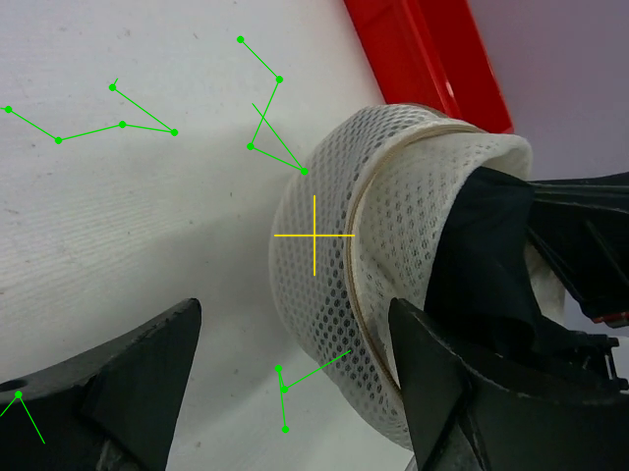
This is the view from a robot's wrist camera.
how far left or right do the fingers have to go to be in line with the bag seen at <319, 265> right 8 mm
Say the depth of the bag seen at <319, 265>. approx. 167 mm
